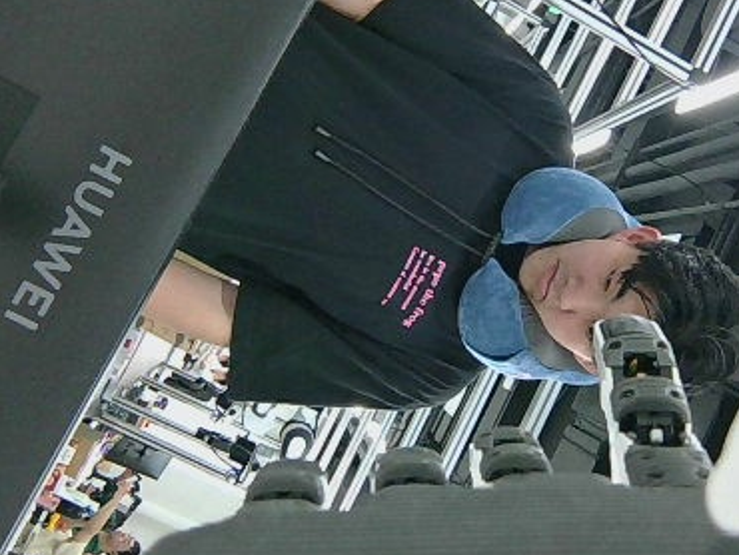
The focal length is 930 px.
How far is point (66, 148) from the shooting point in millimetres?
520

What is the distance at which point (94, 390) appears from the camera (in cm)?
52.1

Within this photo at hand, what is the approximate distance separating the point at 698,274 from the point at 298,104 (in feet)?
1.676

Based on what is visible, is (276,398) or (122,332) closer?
(122,332)

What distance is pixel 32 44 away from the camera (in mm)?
524

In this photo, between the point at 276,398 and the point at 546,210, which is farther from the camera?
the point at 276,398

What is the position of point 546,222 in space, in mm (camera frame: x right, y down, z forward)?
(218, -68, 1127)

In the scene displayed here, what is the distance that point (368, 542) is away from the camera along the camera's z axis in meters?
0.095

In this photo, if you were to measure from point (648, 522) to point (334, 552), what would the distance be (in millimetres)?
32

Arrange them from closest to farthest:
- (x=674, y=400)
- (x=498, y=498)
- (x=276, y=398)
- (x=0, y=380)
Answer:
(x=498, y=498) → (x=674, y=400) → (x=0, y=380) → (x=276, y=398)

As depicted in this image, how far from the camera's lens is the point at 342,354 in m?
1.180

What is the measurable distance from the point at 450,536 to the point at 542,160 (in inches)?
44.94

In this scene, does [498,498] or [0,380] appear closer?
[498,498]

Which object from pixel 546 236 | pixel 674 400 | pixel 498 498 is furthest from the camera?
pixel 546 236

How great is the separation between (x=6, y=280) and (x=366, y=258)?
2.195ft

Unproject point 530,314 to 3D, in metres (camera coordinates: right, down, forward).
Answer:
(0.196, 0.045, 1.120)

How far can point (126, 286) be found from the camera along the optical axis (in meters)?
0.520

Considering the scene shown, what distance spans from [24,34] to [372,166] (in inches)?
25.49

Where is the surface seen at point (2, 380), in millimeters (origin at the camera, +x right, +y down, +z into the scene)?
(-193, 54, 511)

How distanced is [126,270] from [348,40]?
2.308ft

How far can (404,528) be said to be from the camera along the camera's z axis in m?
0.098

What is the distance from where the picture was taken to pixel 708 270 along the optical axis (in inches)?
38.97

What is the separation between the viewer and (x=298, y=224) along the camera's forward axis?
1.143 meters
